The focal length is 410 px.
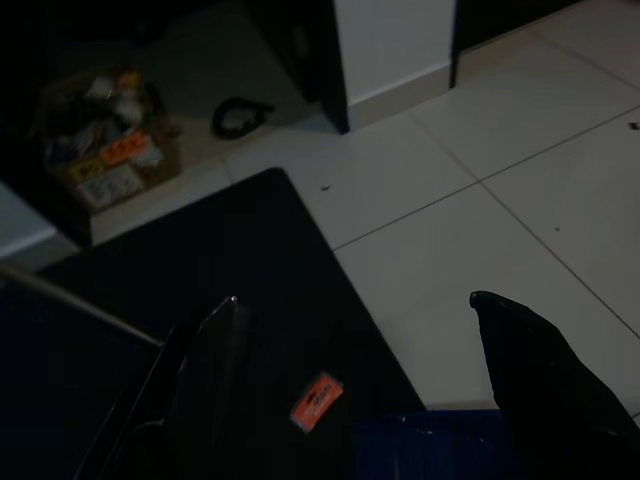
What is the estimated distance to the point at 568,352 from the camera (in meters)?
0.079

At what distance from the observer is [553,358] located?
77 mm

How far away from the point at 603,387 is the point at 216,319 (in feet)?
0.256

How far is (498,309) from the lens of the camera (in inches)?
3.78

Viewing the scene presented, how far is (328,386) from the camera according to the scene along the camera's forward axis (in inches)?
14.90

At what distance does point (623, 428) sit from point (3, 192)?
85.6 centimetres

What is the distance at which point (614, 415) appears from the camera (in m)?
0.066

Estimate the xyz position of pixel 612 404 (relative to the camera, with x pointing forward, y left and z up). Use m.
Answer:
(0.068, -0.048, -0.028)

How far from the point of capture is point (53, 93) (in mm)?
879

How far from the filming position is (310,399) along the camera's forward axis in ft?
1.227

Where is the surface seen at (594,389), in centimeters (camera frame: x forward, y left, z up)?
(7.1, -4.7, -2.7)

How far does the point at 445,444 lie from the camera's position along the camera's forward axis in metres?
0.338

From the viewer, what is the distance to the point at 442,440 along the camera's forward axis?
339 mm

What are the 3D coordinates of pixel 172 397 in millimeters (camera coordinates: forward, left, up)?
(71, 26, -28)
